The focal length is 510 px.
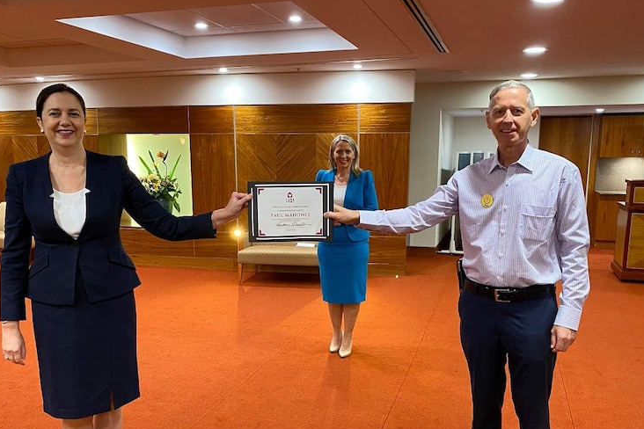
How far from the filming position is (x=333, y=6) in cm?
370

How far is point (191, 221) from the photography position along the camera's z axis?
2.26 meters

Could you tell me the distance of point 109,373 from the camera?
81.6 inches

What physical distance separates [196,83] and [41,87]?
264 centimetres

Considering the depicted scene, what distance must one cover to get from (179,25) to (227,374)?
3.51 meters

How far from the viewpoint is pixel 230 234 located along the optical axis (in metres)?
7.35

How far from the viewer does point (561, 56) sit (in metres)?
5.68

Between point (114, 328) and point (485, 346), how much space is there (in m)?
1.54

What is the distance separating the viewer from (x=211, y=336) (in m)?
4.53

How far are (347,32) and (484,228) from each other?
2984mm

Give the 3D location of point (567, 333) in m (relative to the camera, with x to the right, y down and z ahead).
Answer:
(0.95, 0.46, 1.97)

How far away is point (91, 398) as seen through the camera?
6.66ft

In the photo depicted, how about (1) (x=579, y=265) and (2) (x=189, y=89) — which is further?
(2) (x=189, y=89)

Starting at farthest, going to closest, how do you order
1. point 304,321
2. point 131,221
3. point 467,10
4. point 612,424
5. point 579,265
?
1. point 131,221
2. point 304,321
3. point 467,10
4. point 612,424
5. point 579,265

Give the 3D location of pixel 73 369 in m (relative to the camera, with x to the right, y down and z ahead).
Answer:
(-0.98, 0.61, 2.00)

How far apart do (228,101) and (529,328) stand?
5.84 metres

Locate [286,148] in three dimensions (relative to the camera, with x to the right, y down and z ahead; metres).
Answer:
(-0.49, -0.91, 6.98)

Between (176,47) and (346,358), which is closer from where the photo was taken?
(346,358)

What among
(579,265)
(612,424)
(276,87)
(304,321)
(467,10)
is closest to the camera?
(579,265)

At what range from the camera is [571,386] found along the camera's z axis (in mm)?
3524

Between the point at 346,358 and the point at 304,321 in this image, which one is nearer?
the point at 346,358

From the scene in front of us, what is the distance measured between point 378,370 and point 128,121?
5477mm

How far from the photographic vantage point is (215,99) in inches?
280
